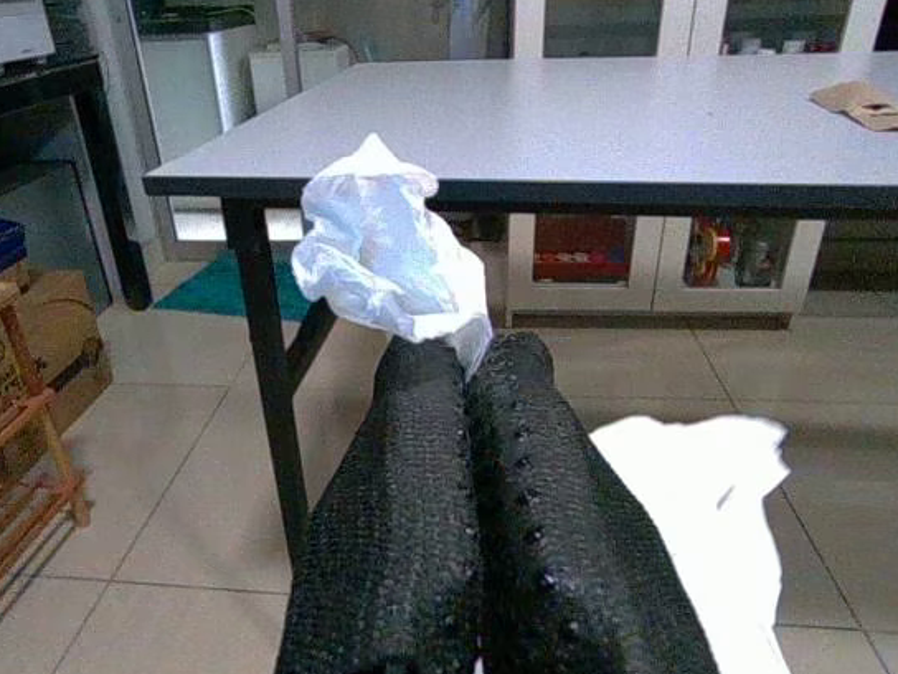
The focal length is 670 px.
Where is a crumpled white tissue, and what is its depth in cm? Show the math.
Position in the image: (380, 248)
Edge pixels: (303, 198), (484, 289)
Span in the image = √((484 - 303)² + (289 - 198)²) = 203 px
Actual span ≈ 3.1 cm
Depth = focal length · actual span / span in the image = 670 · 3.1 / 203 = 10.2 cm
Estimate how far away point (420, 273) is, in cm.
9.2
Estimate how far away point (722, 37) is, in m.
1.361
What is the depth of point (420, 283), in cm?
9.1
